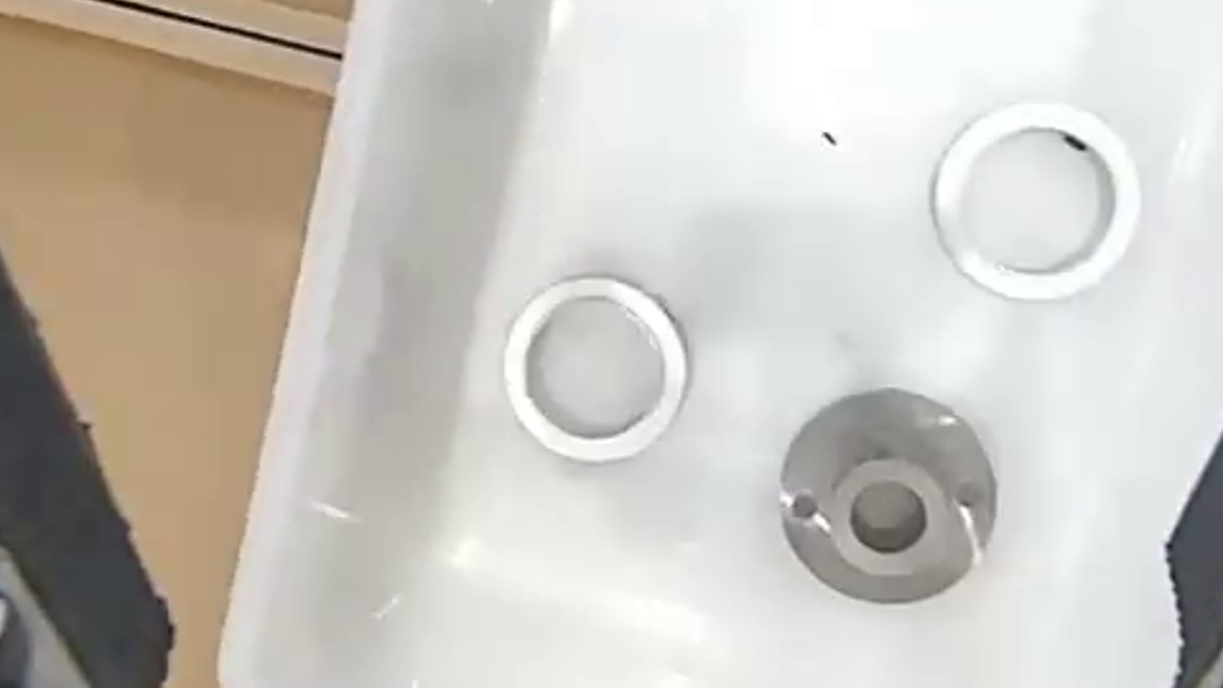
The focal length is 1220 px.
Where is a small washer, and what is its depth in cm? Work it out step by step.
Position in the image: (594, 286)
Opposite edges: (503, 369), (686, 369)
Span in pixels = 686 - 503 = 183 px
True span ~ 4.9 cm
Distance = focal length * true span / span in pixels = 1220 * 4.9 / 183 = 32.7 cm
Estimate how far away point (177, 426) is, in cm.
35.7
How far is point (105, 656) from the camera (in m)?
0.092
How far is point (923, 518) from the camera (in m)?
0.307
